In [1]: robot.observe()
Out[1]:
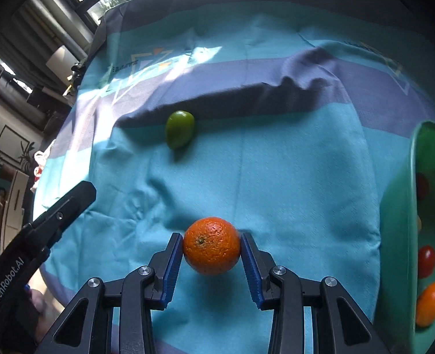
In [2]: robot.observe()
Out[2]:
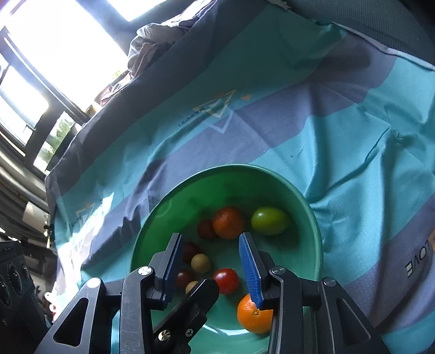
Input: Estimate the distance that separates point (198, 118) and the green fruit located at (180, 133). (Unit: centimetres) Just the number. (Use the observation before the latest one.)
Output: 3.4
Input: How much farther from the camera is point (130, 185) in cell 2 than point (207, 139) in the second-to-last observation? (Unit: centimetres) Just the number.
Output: 24.7
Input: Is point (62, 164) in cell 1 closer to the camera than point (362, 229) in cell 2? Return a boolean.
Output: false
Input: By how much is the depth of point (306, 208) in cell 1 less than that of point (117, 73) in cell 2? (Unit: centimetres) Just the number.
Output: 84.6
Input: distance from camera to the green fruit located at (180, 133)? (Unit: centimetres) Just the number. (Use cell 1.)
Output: 18.8
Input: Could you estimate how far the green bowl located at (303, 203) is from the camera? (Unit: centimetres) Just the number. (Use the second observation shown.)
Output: 12.5
